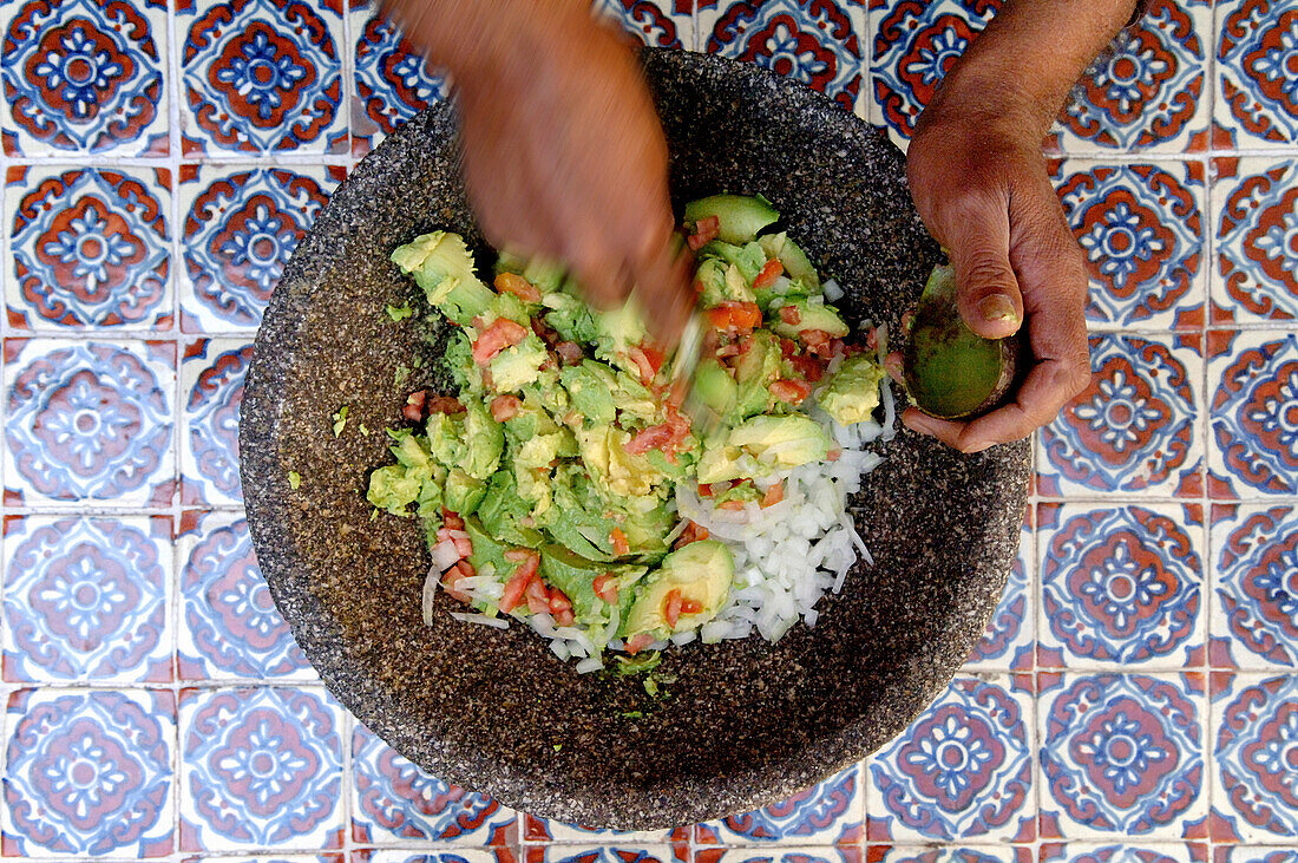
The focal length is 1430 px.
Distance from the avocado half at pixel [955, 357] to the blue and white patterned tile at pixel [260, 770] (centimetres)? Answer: 50.7 centimetres or so.
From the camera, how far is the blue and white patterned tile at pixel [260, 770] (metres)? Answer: Around 0.896 metres.
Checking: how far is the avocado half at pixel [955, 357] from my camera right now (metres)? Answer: About 0.691 metres from the camera.
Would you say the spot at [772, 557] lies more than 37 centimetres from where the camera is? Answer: yes
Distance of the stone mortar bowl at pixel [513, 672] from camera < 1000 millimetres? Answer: yes
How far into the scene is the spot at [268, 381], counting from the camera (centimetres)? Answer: I'd estimate 72.4 centimetres.
